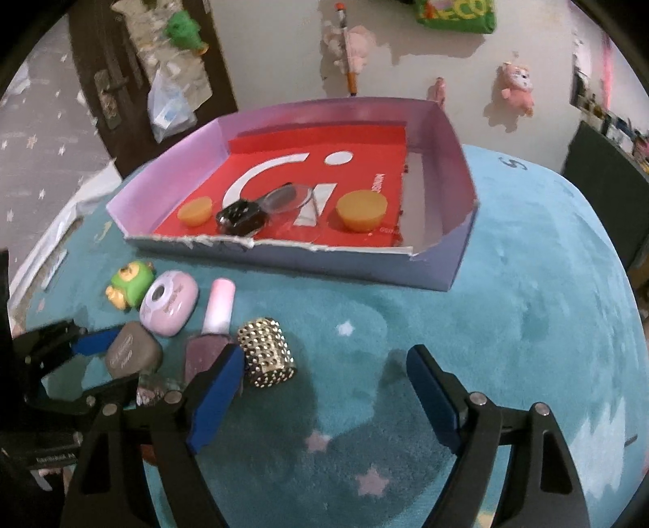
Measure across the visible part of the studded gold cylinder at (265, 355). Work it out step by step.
Physical size ~ 3.5 cm
Edges: (253, 320), (276, 384)
Apparent size = sqrt((276 - 253)**2 + (384 - 320)**2) = 68 px
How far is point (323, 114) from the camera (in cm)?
26.1
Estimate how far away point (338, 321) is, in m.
0.143
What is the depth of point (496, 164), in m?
0.235
